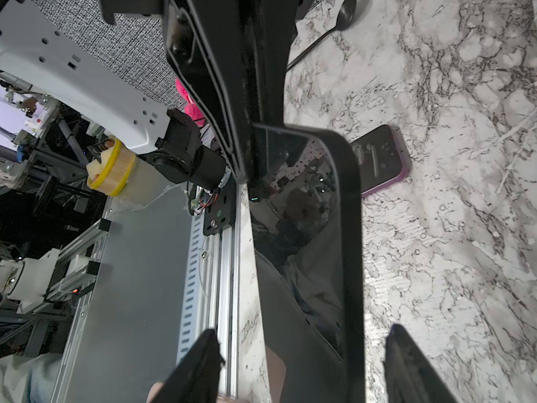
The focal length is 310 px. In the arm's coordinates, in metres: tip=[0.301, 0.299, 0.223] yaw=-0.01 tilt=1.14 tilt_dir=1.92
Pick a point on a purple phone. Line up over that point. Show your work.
Purple phone: pixel (379, 148)
Spot straight below the gripper: (312, 349)
Error right in the picture ~ -0.024 m (measured in the arm's xy plane; from this camera angle, the point appears right of the landing spot)
Error up in the picture ~ 0.198 m
Picture right, in the arm's axes = (cos(yaw), sin(yaw)) = (cos(-0.01), sin(-0.01)) = (1.000, -0.010)
Picture up, in the arm's axes = (-sin(yaw), cos(yaw)) = (0.010, 1.000)
Move = error right * picture right + error up * picture up = -0.024 * (1.000, -0.010) + 0.198 * (0.010, 1.000) = (-0.022, 0.198) m
New position = tip + move = (0.301, 0.299) + (-0.022, 0.198) = (0.279, 0.497) m
Length of the move = sqrt((-0.022)**2 + 0.198**2) = 0.199 m
Already lined up (within 0.02 m)? 0.199 >= 0.02, so no
